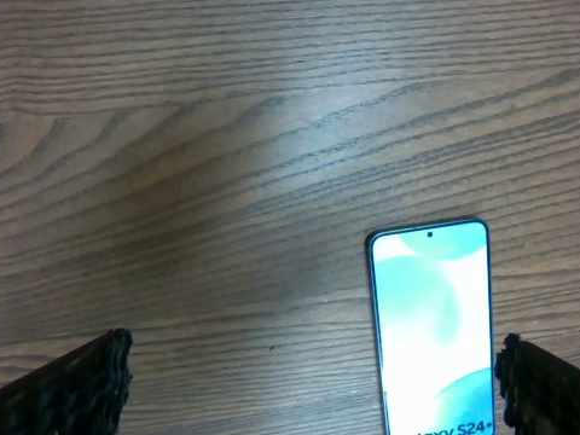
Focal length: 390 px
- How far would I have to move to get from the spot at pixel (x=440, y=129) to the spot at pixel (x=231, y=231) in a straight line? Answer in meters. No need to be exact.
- about 0.14m
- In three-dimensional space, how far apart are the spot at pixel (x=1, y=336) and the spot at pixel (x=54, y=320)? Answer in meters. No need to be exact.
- about 0.03m
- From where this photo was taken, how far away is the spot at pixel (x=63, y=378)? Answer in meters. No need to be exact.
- about 0.08m
